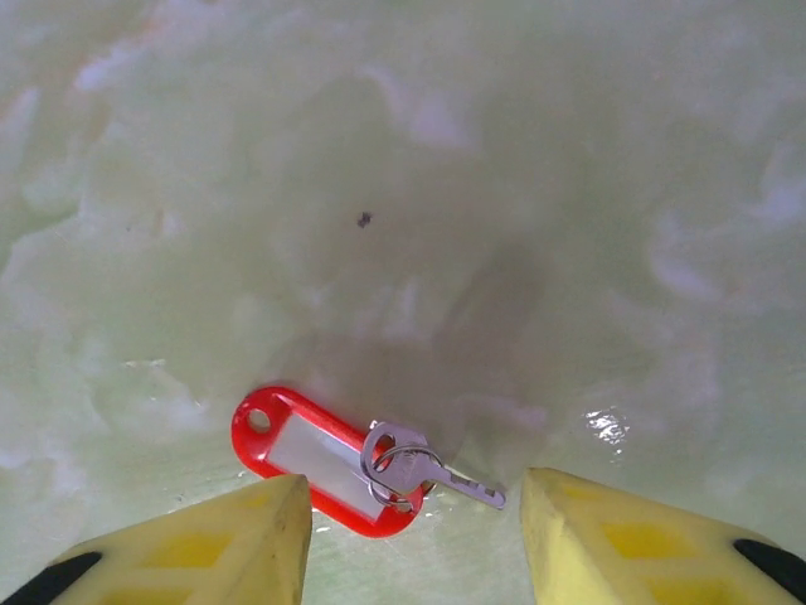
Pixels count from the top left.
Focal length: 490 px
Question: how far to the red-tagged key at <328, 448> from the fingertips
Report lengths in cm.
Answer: 3.1

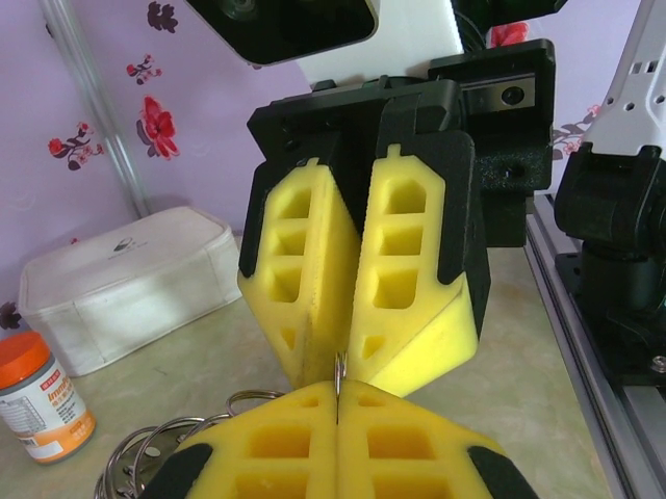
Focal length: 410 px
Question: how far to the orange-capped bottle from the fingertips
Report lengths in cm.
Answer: 35.2

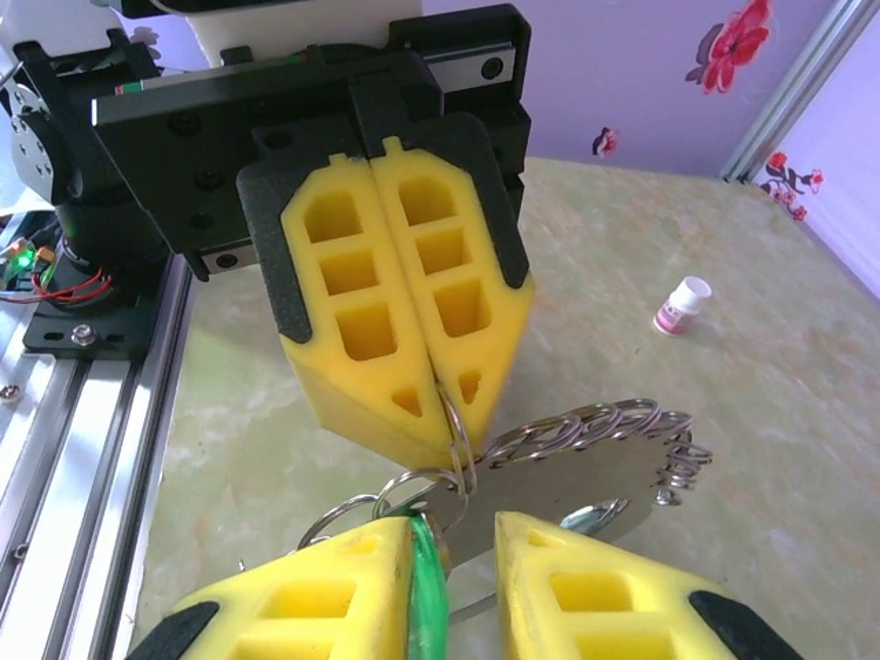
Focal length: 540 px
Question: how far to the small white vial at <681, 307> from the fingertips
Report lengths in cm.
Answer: 42.6

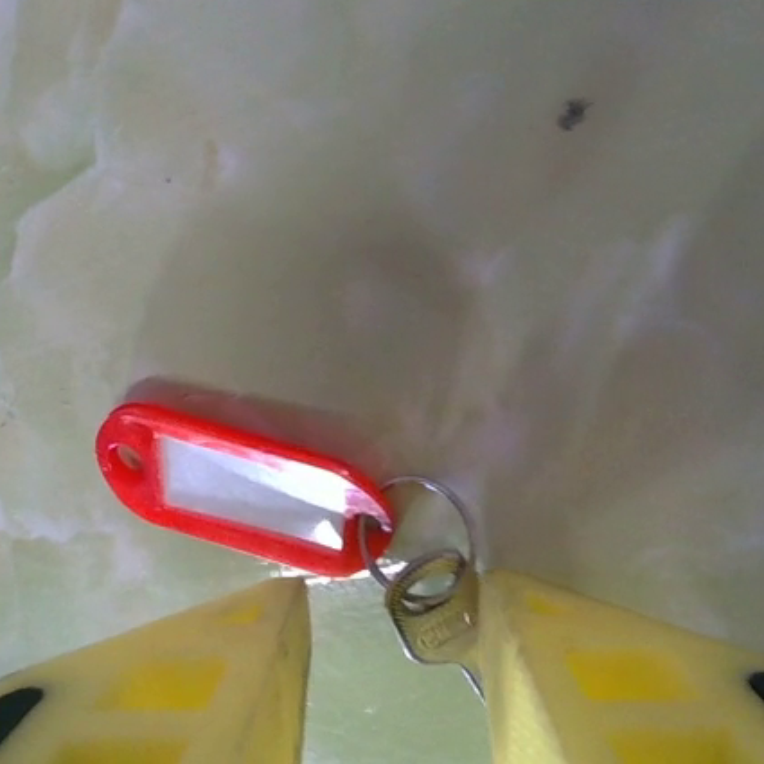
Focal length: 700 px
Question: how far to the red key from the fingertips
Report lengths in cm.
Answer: 3.0

